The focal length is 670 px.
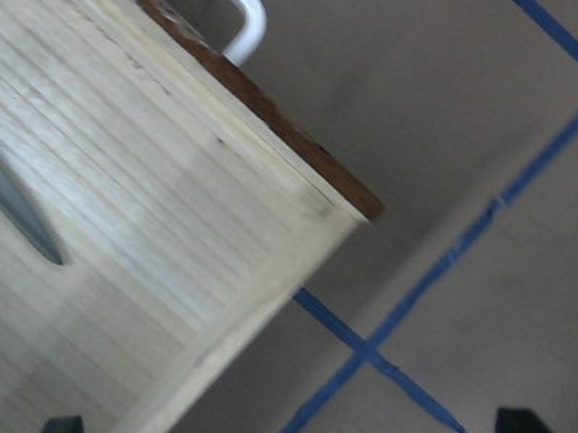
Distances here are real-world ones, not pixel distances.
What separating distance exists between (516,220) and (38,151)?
0.31m

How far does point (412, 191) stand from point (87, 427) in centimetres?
24.9

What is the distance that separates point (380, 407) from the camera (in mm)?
469

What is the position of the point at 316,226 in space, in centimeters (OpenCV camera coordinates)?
(1.2, 0.4, 29.8)

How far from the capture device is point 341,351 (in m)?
0.46

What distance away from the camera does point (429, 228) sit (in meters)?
0.46

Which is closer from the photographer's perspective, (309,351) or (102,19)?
(102,19)

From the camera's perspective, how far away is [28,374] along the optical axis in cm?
31.6

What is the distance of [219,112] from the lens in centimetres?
29.1

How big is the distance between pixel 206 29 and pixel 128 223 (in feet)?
0.53

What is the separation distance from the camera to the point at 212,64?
0.829 feet

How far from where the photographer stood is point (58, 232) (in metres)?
0.32

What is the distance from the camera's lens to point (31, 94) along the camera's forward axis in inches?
12.18

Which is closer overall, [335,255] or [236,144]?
[236,144]

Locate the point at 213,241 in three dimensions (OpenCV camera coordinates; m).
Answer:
(-0.036, 0.012, 0.324)

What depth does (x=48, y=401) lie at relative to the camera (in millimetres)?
318

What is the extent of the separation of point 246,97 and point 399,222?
0.22m

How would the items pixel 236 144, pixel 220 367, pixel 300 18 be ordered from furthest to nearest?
pixel 300 18 → pixel 236 144 → pixel 220 367

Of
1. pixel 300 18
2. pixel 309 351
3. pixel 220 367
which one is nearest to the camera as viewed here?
pixel 220 367

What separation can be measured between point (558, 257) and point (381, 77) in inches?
6.66

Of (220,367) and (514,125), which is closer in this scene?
(220,367)

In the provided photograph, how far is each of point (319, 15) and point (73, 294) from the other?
0.769ft

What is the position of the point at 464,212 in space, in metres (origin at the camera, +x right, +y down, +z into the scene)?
(0.115, -0.003, 0.456)
